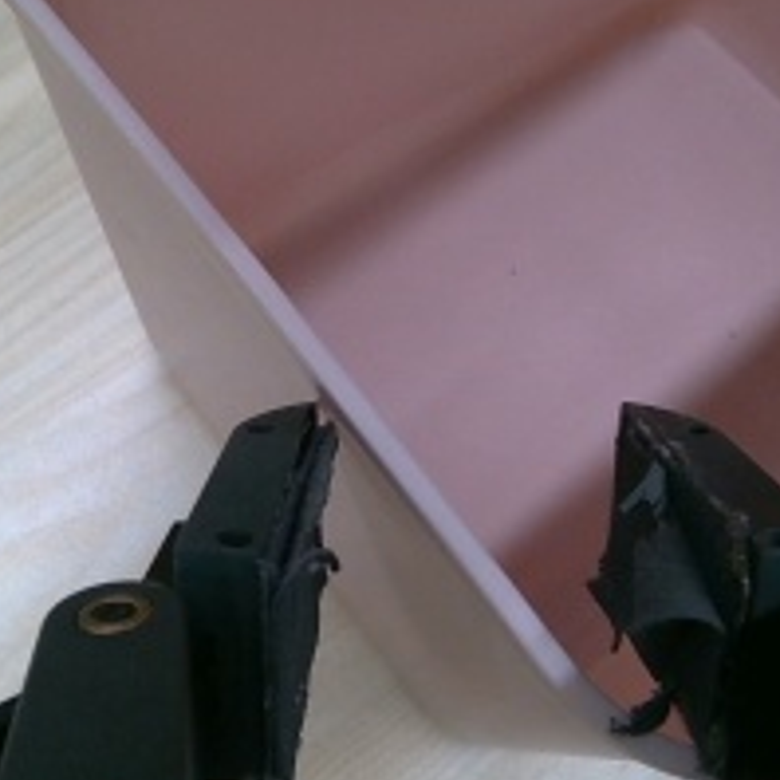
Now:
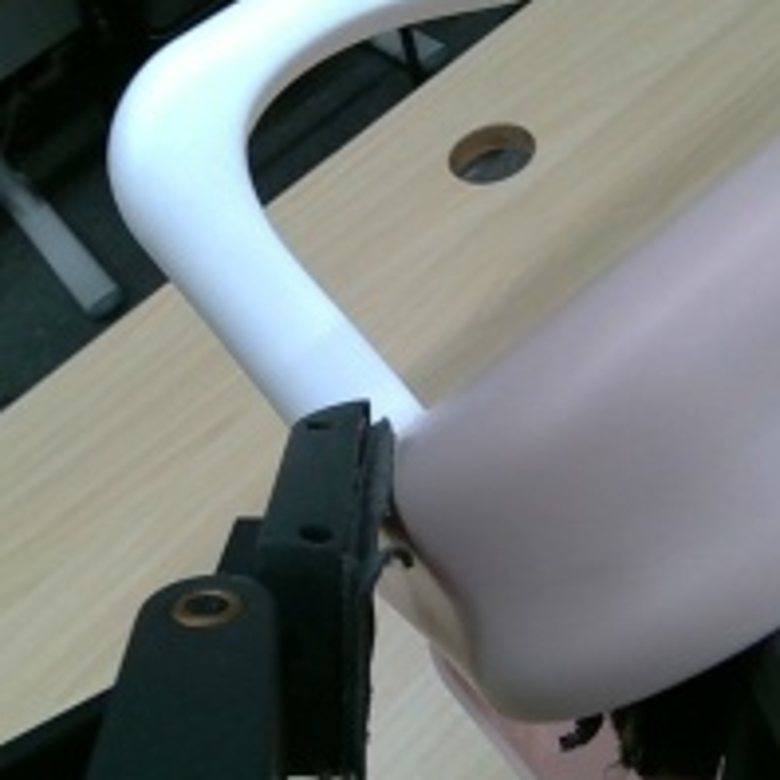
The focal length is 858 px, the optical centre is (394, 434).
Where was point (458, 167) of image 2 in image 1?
out of view
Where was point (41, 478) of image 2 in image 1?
out of view
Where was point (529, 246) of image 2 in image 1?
out of view
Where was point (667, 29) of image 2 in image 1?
out of view
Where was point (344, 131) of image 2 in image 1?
out of view
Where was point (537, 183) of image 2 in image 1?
out of view
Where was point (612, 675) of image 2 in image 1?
moved
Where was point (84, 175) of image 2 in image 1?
out of view
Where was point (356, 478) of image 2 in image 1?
on the gripper
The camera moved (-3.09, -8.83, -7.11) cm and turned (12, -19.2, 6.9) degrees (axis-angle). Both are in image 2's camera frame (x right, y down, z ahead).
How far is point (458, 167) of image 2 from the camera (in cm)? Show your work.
Match in image 1: out of view, so can't triangulate
Depth by eye: about 49.7 cm
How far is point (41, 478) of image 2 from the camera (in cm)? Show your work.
Match in image 1: out of view, so can't triangulate
Depth by eye: about 44.3 cm
